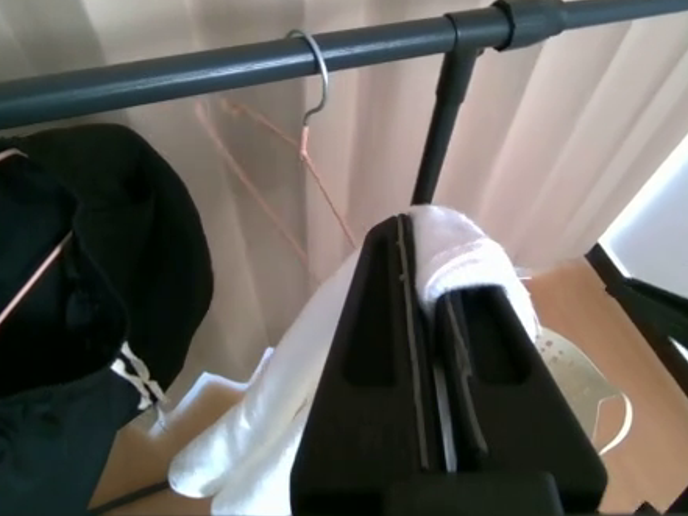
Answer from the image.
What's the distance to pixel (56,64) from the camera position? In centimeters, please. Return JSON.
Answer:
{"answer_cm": 58.6}
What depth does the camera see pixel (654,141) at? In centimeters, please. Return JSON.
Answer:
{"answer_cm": 123.5}
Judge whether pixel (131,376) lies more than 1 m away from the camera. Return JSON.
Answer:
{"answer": false}
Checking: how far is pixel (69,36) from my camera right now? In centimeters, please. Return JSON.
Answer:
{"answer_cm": 56.8}
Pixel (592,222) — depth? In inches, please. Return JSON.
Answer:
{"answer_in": 59.5}
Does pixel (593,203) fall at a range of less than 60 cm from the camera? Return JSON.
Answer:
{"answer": false}
